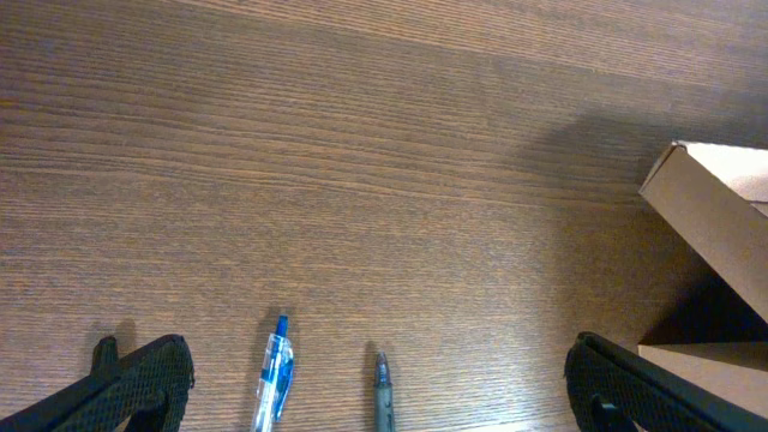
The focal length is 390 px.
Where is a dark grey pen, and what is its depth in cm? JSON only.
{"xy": [382, 385], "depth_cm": 21.7}
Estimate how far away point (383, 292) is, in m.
0.229
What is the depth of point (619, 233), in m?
0.269
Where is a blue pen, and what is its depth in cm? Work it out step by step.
Pixel: (276, 379)
Opposite edges: (261, 372), (291, 378)
Apparent size = sqrt((291 - 261)^2 + (378 - 372)^2) = 31 px
True size ≈ 1.6 cm
Depth = focal length * true size / apparent size = 390 * 1.6 / 31 = 20.1 cm
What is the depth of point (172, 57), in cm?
22.2
